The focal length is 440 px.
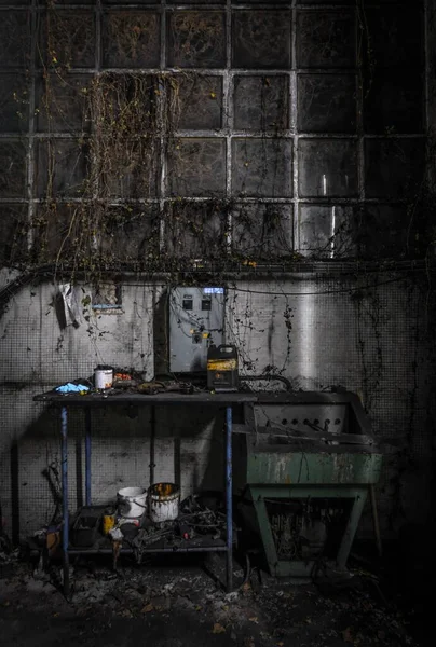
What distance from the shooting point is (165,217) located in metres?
3.53

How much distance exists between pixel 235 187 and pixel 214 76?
0.92m

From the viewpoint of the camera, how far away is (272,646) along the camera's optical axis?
244 centimetres

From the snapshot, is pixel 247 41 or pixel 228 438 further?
pixel 247 41

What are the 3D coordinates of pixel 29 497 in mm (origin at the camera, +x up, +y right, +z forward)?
(-1393, -1505, 3514)

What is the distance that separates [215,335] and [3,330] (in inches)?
67.2

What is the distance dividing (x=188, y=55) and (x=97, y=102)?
32.7 inches

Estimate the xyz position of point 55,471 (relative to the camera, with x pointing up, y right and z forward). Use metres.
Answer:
(-1.19, -1.30, 3.51)

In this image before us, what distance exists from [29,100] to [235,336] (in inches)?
100

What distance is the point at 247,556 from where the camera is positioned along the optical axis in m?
3.04

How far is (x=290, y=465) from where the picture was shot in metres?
2.66

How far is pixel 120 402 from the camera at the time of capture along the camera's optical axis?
274cm

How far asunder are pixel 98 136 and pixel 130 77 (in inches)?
21.7

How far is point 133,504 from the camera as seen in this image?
121 inches

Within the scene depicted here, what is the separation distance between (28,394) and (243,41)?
3334 mm

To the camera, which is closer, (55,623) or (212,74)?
(55,623)

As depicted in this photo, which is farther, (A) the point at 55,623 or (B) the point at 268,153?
(B) the point at 268,153

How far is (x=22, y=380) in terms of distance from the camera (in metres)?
3.50

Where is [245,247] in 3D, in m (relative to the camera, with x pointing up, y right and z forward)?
(0.61, 0.22, 3.54)

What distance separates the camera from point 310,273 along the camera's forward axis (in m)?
3.50

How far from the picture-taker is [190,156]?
358cm
